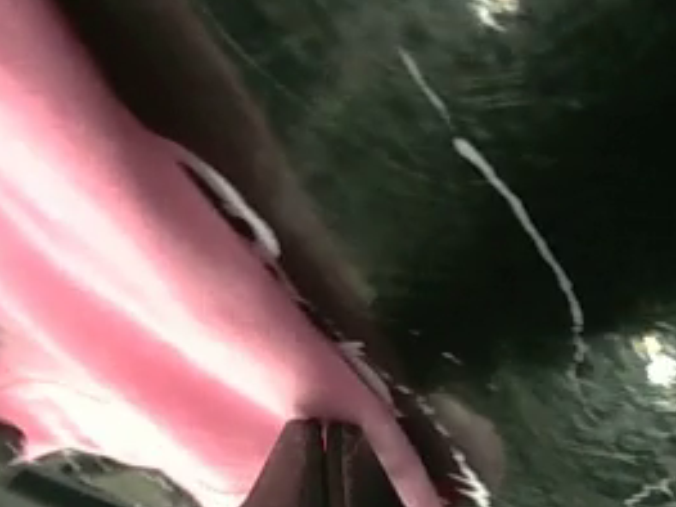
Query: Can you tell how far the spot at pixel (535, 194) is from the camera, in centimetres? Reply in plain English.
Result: It's 9.1 cm away.
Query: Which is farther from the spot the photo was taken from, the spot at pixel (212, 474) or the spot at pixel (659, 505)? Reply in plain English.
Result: Probably the spot at pixel (212, 474).
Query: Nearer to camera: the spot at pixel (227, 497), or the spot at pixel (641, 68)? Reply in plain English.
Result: Closer: the spot at pixel (641, 68)
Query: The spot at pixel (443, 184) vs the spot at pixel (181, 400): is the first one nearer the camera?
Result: yes
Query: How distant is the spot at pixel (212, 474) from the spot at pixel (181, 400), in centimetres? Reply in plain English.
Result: I'd say 1.9 cm.
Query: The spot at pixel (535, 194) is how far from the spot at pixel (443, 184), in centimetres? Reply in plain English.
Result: Roughly 1.0 cm in a straight line.
